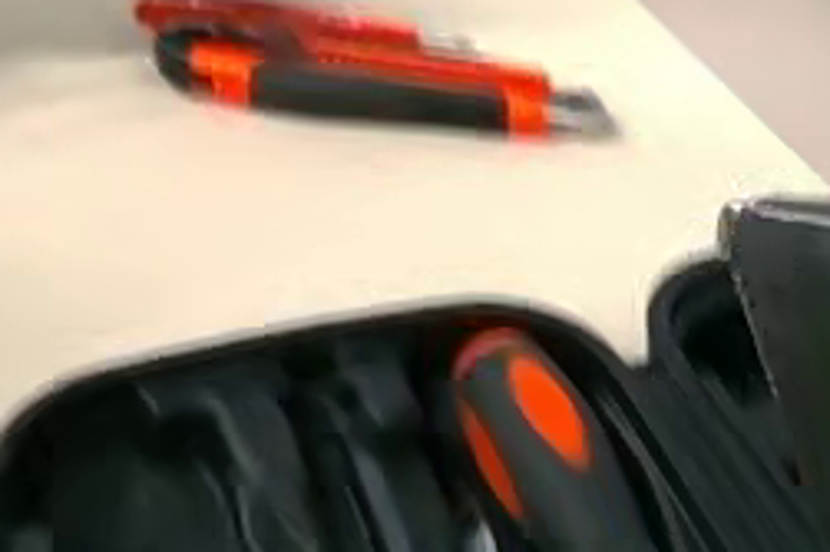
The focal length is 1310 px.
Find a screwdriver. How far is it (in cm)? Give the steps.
Pixel: (547, 461)
Opposite edges: (528, 533), (627, 467)
Size in the image = sqrt((627 - 528)^2 + (533 - 467)^2) = 119 px
Real size: about 2.4 cm
Depth = focal length * real size / size in the image = 1310 * 2.4 / 119 = 26.4 cm
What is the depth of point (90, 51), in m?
0.468
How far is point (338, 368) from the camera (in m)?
0.292
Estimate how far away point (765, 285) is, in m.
0.099
